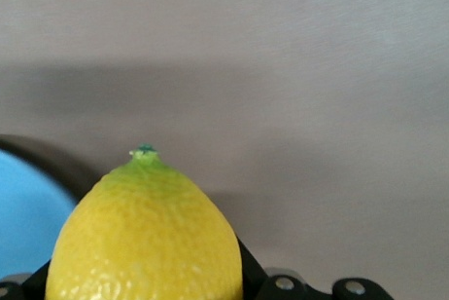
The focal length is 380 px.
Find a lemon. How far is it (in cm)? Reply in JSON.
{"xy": [146, 264], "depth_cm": 9.5}
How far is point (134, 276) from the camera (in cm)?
9.4
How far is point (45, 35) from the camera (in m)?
0.215
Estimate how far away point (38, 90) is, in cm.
22.0
